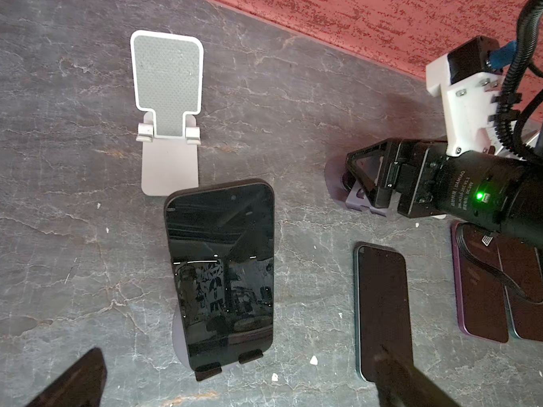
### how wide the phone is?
~7.2 cm

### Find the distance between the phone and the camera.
~18.6 cm

